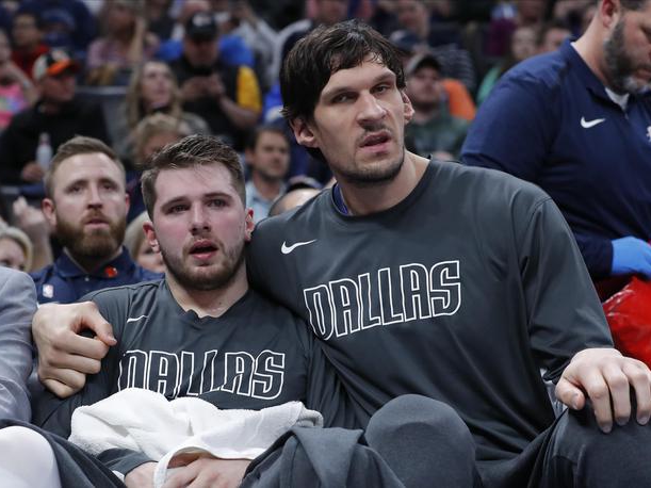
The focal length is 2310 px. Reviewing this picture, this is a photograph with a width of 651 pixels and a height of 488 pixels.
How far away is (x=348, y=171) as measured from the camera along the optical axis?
5.37 meters

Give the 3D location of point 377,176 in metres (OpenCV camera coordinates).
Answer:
(0.12, -0.15, 5.27)

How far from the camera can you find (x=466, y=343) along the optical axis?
514 centimetres

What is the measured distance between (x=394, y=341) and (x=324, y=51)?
72 cm

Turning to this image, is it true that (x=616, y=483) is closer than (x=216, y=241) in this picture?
Yes

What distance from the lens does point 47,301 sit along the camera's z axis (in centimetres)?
774

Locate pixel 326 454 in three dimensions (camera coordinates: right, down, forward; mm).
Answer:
(2, 375, 4105)

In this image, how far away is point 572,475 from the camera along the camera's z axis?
4329 millimetres

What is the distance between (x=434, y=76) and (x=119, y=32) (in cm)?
347

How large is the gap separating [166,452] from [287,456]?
0.84 metres

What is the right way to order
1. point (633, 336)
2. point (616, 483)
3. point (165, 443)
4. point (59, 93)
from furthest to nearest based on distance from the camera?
point (59, 93) → point (633, 336) → point (165, 443) → point (616, 483)

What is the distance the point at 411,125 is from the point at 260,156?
4.72ft

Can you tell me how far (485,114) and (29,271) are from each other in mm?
2993

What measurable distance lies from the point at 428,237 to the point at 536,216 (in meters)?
0.32

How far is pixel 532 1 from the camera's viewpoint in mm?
16612

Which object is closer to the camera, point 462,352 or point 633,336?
point 462,352

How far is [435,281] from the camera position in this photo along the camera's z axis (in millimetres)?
5215

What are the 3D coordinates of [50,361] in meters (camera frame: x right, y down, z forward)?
(-0.64, 0.27, 5.35)

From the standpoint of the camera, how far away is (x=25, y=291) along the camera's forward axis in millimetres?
5757

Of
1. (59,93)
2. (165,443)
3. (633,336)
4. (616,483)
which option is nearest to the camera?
(616,483)

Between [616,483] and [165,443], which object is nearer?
[616,483]

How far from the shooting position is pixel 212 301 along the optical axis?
5.66 meters

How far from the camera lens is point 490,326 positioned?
5137 mm
